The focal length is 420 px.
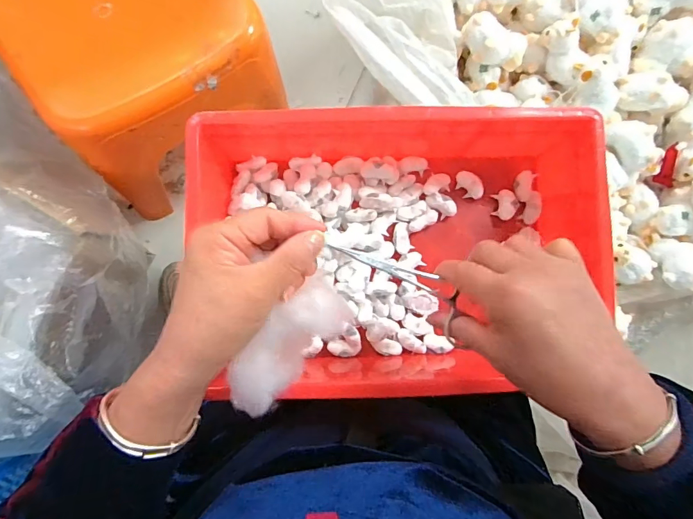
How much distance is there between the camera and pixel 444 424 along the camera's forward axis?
0.437m

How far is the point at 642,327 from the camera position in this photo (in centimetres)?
86.2

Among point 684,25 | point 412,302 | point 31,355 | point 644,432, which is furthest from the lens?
point 684,25

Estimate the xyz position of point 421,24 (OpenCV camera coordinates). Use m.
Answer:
(0.128, -0.403, 0.710)

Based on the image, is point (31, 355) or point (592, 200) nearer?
point (592, 200)

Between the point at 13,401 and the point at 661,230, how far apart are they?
105.9cm

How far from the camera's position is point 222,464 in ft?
1.290

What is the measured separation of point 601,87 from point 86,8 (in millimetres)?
809

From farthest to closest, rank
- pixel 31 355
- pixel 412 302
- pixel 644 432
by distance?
pixel 31 355, pixel 412 302, pixel 644 432

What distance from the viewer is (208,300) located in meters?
0.251

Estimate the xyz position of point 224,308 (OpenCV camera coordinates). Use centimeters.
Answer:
(-7.3, 3.0, 25.1)

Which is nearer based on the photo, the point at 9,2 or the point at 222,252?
the point at 222,252

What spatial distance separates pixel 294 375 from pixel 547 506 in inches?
12.18

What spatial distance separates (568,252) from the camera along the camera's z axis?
287 mm

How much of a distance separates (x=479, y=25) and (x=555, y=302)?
66.0 cm

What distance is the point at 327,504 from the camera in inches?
11.58

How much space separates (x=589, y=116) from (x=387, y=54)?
1.133 feet

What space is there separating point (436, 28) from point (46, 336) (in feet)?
2.461

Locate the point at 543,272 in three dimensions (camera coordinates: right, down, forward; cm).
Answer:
(12.5, 0.8, 26.3)

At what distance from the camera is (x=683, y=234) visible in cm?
76.3

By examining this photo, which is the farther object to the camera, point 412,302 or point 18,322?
point 18,322

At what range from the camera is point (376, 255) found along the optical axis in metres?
0.430

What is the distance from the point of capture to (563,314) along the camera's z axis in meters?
0.248
